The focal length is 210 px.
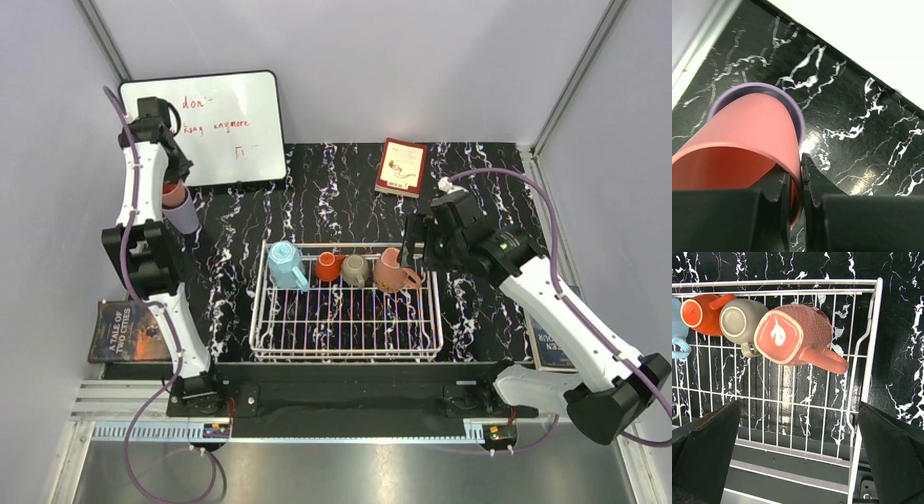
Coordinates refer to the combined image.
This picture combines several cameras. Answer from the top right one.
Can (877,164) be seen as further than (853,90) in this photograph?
Yes

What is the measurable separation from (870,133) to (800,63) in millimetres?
156

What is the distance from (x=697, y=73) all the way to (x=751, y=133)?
0.237 meters

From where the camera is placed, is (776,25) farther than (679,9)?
Yes

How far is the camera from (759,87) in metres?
0.172

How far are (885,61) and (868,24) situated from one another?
0.053 meters

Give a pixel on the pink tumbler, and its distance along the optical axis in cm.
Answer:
(737, 141), 9.5 cm

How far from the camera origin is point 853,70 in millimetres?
303

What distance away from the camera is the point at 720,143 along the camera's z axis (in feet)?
0.305

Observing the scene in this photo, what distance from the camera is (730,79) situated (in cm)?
29.8

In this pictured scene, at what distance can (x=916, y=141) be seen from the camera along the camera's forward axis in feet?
1.099

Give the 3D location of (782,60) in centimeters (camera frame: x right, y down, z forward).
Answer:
(-2.3, -9.4, 29.5)

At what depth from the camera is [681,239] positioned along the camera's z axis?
2.9 centimetres

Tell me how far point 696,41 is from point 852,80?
0.749 ft

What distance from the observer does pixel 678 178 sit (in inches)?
4.56

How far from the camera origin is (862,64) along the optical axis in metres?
0.275

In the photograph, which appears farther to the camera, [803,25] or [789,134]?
[803,25]

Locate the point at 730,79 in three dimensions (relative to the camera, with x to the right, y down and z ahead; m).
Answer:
(-0.097, -0.067, 0.297)
